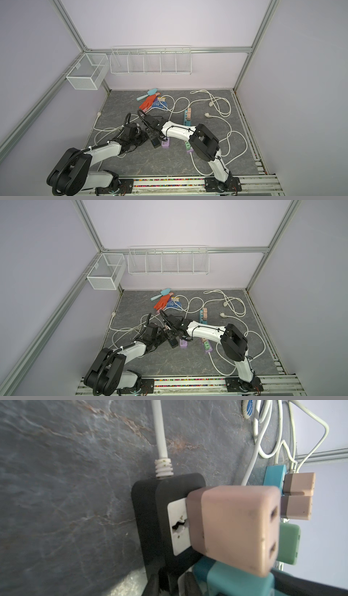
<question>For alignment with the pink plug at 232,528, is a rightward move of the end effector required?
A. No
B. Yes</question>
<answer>B</answer>
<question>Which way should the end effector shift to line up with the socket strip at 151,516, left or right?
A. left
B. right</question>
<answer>A</answer>
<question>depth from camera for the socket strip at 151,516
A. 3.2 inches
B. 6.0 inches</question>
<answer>A</answer>
